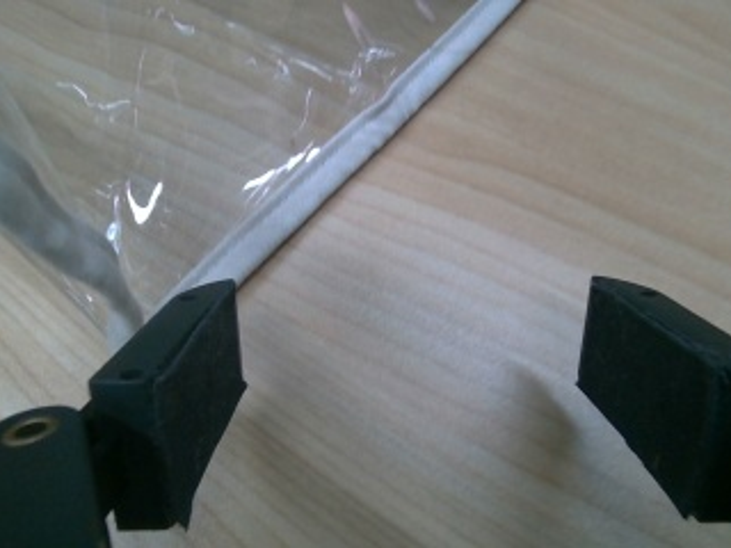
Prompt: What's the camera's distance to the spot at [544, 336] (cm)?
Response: In this image, the depth of the spot at [544, 336] is roughly 11.9 cm.

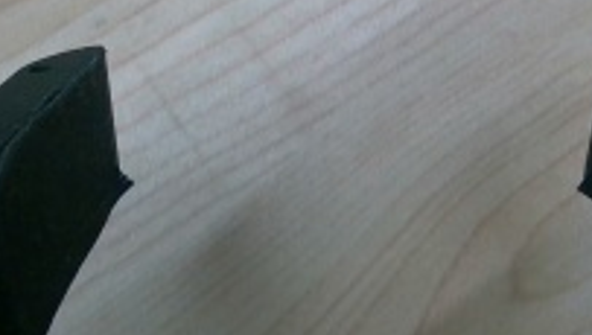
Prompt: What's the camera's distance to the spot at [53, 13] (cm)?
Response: In this image, the depth of the spot at [53, 13] is roughly 14.1 cm.

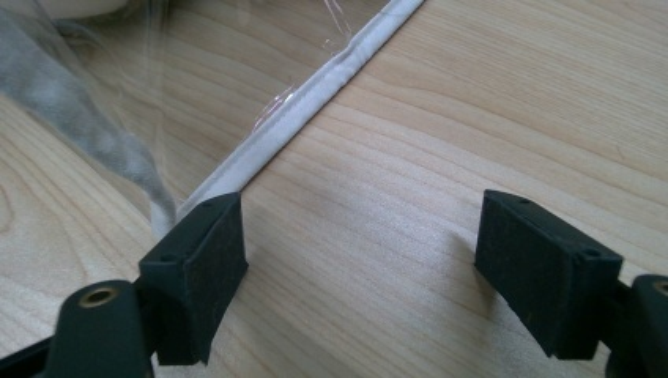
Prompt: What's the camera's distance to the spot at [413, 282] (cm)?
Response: In this image, the depth of the spot at [413, 282] is roughly 10.2 cm.

